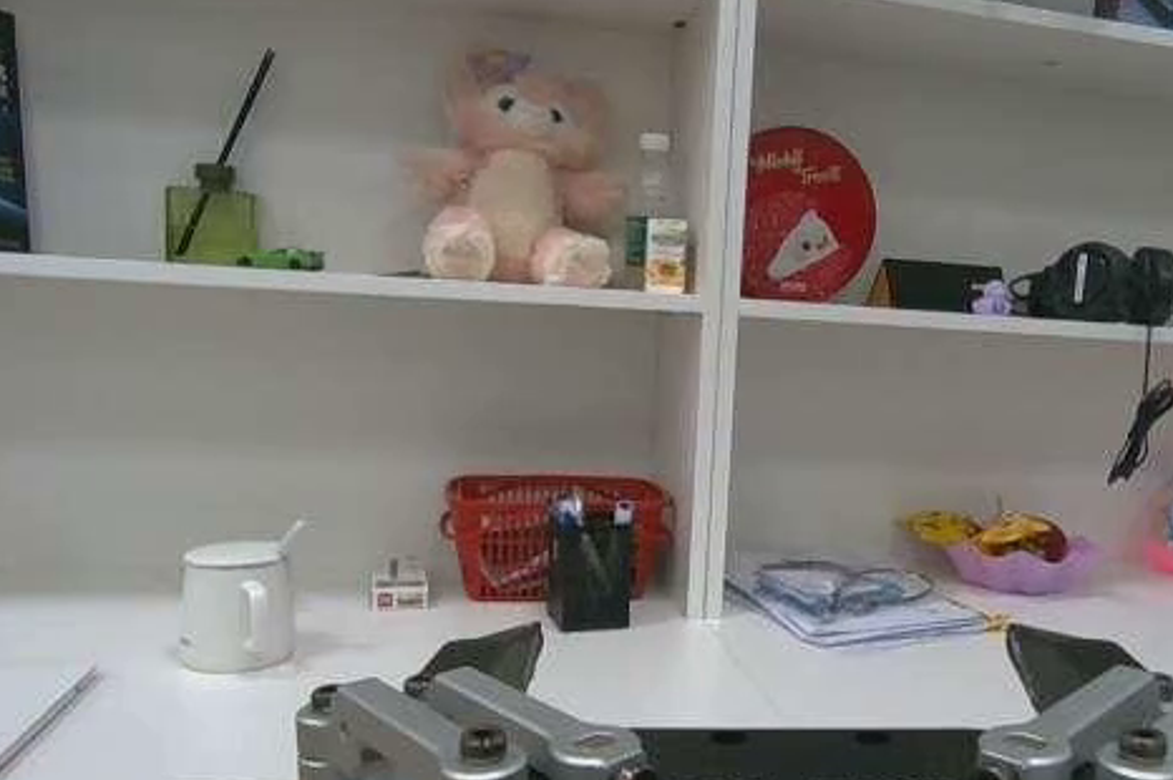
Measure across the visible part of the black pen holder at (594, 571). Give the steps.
Actual size ≈ 8.2 cm
Edge pixels: (549, 569), (629, 573)
Size in pixels = √((629 - 549)² + (573 - 569)²) = 80 px
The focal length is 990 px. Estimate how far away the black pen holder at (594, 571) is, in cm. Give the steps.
Depth = focal length · actual size / size in pixels = 990 · 8.2 / 80 = 101.5 cm
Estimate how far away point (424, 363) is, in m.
1.19
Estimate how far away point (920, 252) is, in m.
1.34
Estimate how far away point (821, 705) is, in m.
0.84
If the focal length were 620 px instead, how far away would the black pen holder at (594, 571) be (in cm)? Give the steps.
Depth = focal length · actual size / size in pixels = 620 · 8.2 / 80 = 63.5 cm
